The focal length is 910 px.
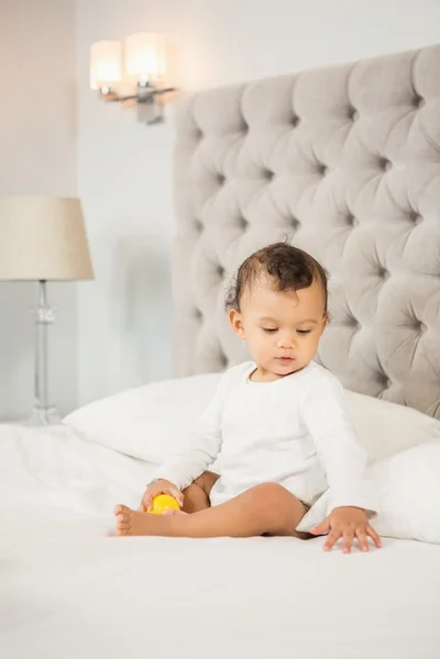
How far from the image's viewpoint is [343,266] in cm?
239

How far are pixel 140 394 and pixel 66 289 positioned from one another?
1.30m

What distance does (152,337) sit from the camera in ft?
10.9

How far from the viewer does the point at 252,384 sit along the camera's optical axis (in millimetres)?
1793

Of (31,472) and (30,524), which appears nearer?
(30,524)

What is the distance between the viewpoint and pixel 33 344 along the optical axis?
3.48 metres

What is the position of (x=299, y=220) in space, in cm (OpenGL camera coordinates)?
(22, 30, -254)

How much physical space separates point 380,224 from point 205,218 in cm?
66

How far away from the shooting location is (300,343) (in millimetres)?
1728

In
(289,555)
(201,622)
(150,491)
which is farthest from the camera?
(150,491)

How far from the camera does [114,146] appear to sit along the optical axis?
3410 millimetres

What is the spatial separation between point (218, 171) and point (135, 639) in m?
1.94

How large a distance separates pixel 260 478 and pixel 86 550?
439 millimetres

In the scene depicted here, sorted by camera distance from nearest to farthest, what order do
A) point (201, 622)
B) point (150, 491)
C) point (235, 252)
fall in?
point (201, 622), point (150, 491), point (235, 252)

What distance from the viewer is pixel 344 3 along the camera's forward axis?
2584 millimetres

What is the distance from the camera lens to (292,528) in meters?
1.60

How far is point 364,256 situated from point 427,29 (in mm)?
618

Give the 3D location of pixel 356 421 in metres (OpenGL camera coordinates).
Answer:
(0.29, -0.20, -1.96)

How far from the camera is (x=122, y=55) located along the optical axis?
3.28 m

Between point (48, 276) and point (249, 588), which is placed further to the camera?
point (48, 276)

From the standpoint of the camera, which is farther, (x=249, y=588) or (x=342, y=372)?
(x=342, y=372)

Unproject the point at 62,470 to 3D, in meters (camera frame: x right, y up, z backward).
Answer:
(-0.36, -0.32, -2.08)

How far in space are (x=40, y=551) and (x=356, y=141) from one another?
145cm
